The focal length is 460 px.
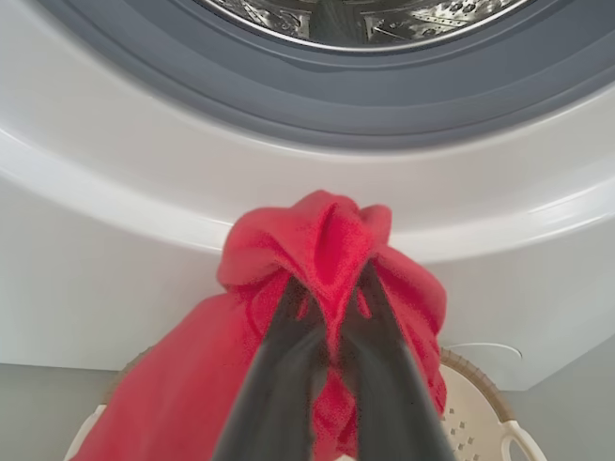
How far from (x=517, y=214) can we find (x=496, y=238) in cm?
1.9

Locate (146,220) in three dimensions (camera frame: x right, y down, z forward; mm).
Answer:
(-86, -6, 251)

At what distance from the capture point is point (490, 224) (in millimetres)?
267

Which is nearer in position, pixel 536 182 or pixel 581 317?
pixel 536 182

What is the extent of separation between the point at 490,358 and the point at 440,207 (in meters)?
0.199

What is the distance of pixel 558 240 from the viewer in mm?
261

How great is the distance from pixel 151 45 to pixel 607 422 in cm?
55.0

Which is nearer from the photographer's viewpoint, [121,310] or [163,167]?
[163,167]

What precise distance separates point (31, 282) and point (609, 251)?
349 millimetres

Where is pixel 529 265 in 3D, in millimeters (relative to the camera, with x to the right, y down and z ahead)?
(136, 21, 280)

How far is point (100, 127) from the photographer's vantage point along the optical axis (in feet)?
0.698

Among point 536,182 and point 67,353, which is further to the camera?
point 67,353

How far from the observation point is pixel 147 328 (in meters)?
0.343

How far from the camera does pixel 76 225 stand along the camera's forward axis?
0.800 feet

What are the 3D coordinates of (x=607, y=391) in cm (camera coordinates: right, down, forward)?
(32.6, 17.6, 49.9)

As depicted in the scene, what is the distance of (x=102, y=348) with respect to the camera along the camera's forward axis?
373mm

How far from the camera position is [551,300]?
31.9 cm

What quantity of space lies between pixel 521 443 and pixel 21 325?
0.357 metres

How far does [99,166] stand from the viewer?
0.232 metres

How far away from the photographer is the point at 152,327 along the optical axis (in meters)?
0.341

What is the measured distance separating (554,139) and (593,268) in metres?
0.109
